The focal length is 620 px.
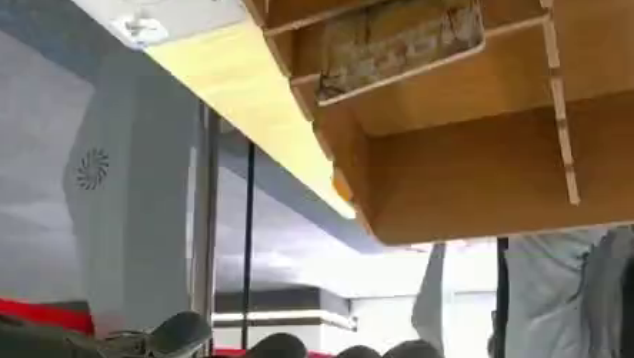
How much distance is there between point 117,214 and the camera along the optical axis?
4.000 ft

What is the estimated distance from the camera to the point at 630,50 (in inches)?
10.74

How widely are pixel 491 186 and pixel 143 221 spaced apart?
3.432ft

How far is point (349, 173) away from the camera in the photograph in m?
0.297

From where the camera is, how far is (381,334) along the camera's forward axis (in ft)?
19.056

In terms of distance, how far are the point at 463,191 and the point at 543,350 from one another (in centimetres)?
62.6

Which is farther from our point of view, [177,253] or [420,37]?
[177,253]

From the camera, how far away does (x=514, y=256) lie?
912mm

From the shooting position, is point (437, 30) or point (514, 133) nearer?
point (437, 30)

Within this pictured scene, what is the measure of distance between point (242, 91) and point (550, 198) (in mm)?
243

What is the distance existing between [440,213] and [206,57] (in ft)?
0.636

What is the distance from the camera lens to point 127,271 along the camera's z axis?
1.173m

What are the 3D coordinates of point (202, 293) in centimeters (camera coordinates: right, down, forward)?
(-30.3, 30.0, 158.7)

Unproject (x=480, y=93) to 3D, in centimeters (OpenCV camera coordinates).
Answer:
(7.6, -4.0, 30.1)

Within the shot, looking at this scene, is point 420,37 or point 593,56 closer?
point 420,37

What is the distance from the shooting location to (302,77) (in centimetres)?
24.8

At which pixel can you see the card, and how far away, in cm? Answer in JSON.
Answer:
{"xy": [400, 36], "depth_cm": 20.1}

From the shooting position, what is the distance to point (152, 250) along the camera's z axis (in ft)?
4.080
